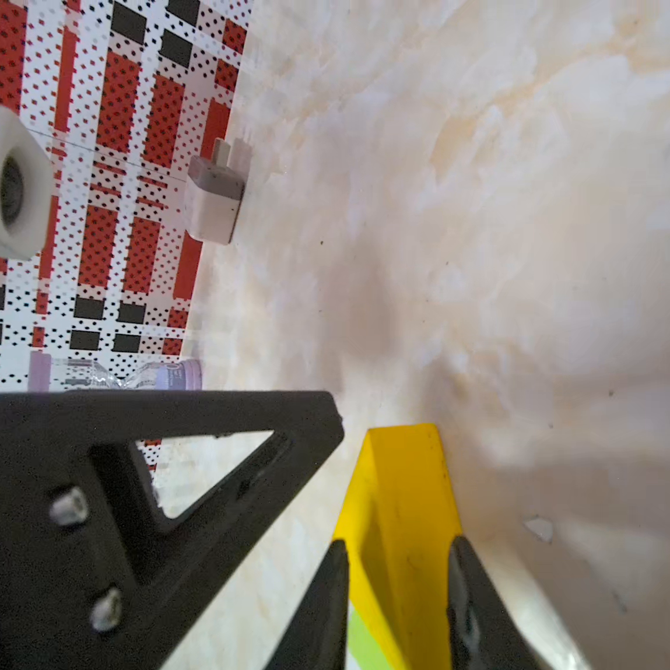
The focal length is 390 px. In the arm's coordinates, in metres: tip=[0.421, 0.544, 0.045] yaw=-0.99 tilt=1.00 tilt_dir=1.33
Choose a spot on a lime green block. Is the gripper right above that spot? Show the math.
Lime green block: at (371, 655)
Where the gripper would land: (389, 568)
Gap right in the picture ~ -0.013 m
Gap up in the picture ~ -0.023 m
Picture right, in the arm's axes = (cos(yaw), sin(yaw)) = (cos(-0.99), sin(-0.99)) = (0.549, -0.836)
Picture up, in the arm's axes = (-sin(yaw), cos(yaw)) = (0.836, 0.549)
Move = gap right * picture right + gap up * picture up = -0.013 * (0.549, -0.836) + (-0.023) * (0.836, 0.549) = (-0.026, -0.002) m
Target = tip + move = (0.421, 0.544) + (-0.026, -0.002) = (0.395, 0.542) m
Distance to move = sqrt((-0.026)**2 + (-0.002)**2) = 0.026 m
Lined up (within 0.02 m)? 0.026 >= 0.02, so no
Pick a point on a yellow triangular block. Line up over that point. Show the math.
Yellow triangular block: at (401, 484)
Where the gripper would land: (389, 568)
Gap right in the picture ~ -0.002 m
Gap up in the picture ~ 0.018 m
Picture right, in the arm's axes = (cos(yaw), sin(yaw)) = (cos(-0.99), sin(-0.99)) = (0.549, -0.836)
Picture up, in the arm's axes = (-sin(yaw), cos(yaw)) = (0.836, 0.549)
Move = gap right * picture right + gap up * picture up = -0.002 * (0.549, -0.836) + 0.018 * (0.836, 0.549) = (0.014, 0.012) m
Target = tip + move = (0.421, 0.544) + (0.014, 0.012) = (0.435, 0.556) m
Distance to move = sqrt(0.014**2 + 0.012**2) = 0.018 m
Lined up before the move (within 0.02 m)? 0.018 < 0.02, so yes
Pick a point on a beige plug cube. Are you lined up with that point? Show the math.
Beige plug cube: at (216, 194)
Where the gripper would land: (389, 568)
Gap right in the picture ~ -0.169 m
Gap up in the picture ~ 0.169 m
Picture right, in the arm's axes = (cos(yaw), sin(yaw)) = (cos(-0.99), sin(-0.99)) = (0.549, -0.836)
Picture up, in the arm's axes = (-sin(yaw), cos(yaw)) = (0.836, 0.549)
Move = gap right * picture right + gap up * picture up = -0.169 * (0.549, -0.836) + 0.169 * (0.836, 0.549) = (0.049, 0.234) m
Target = tip + move = (0.421, 0.544) + (0.049, 0.234) = (0.470, 0.778) m
Distance to move = sqrt(0.049**2 + 0.234**2) = 0.239 m
Lined up (within 0.02 m)? 0.239 >= 0.02, so no
